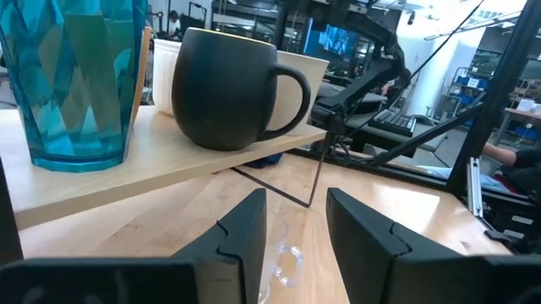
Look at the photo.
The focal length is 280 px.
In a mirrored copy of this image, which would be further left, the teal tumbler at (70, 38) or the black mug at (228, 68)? the black mug
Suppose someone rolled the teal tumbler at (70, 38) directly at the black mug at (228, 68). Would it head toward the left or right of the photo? right
